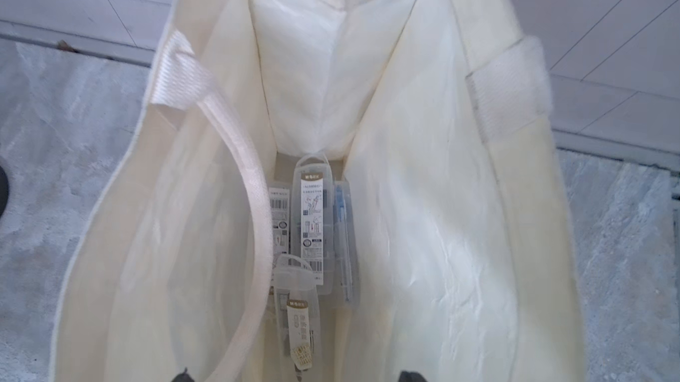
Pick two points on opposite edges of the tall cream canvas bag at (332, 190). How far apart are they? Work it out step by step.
Actual size ≈ 19.6 cm
Endpoints: (106, 190), (562, 190)
Size in the image = 562 - 106 = 456 px
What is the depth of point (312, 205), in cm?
35.1
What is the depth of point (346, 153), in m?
0.37
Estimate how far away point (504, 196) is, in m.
0.15
